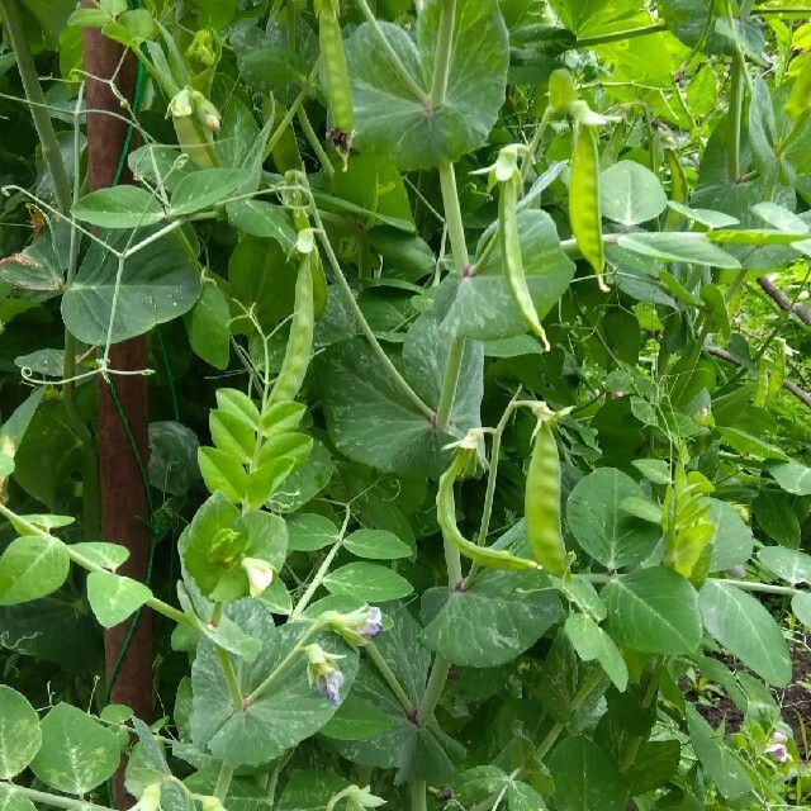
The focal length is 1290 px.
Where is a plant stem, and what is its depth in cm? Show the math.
Pixel: (361, 316)
Endpoints: (308, 189), (430, 417)
Size in the image = √((430 − 308)² + (417 − 189)²) = 259 px
Actual size ≈ 10.7 cm
Distance from the camera = focal length × actual size / size in the image = 1290 × 10.7 / 259 = 53.3 cm
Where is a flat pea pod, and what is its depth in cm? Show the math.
Pixel: (516, 255)
Endpoints: (503, 181), (548, 351)
Size in the image = √((548 − 503)² + (351 − 181)²) = 176 px
Actual size ≈ 6.0 cm
Distance from the camera = focal length × actual size / size in the image = 1290 × 6.0 / 176 = 44.0 cm
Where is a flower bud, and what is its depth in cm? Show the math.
Pixel: (323, 673)
Endpoints: (311, 645), (337, 705)
Size in the image = √((337 − 311)² + (705 − 645)²) = 65 px
Actual size ≈ 2.3 cm
Distance from the camera = focal length × actual size / size in the image = 1290 × 2.3 / 65 = 45.6 cm
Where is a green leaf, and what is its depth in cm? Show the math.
Pixel: (385, 406)
Endpoints: (327, 415), (482, 385)
Size in the image = √((482 − 327)² + (415 − 385)²) = 158 px
Actual size ≈ 6.8 cm
Distance from the camera = focal length × actual size / size in the image = 1290 × 6.8 / 158 = 55.5 cm
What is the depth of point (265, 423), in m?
0.47
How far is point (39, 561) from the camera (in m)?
0.45
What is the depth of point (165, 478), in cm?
61.5
